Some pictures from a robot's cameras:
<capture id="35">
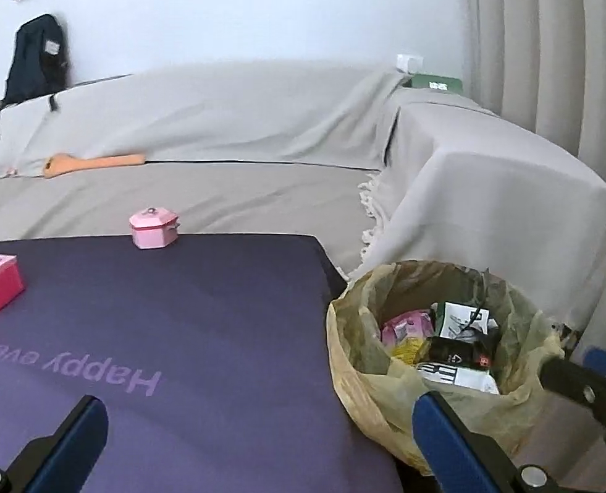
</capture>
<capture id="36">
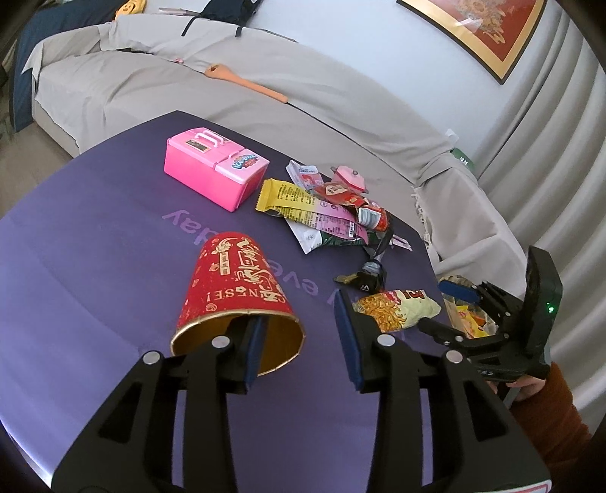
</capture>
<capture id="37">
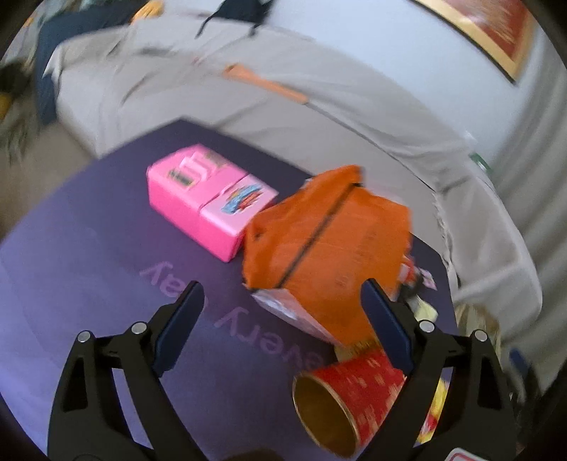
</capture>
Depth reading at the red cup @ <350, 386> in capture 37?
0.093m
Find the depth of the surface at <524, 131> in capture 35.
0.575m
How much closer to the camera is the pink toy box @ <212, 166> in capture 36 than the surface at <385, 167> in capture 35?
0.743m
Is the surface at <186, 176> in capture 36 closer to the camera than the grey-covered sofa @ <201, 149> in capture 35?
yes
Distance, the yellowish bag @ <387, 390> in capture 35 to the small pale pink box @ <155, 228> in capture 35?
0.351m
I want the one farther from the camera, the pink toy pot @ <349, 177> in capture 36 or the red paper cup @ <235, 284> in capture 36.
the pink toy pot
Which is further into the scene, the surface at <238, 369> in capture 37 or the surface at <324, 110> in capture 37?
the surface at <324, 110> in capture 37
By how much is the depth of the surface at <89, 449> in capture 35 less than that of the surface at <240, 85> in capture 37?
0.597m
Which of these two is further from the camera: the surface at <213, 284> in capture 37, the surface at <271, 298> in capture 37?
the surface at <213, 284> in capture 37
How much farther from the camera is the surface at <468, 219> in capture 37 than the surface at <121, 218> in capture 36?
0.306m
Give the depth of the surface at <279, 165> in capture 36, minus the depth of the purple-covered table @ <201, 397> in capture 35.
0.138m
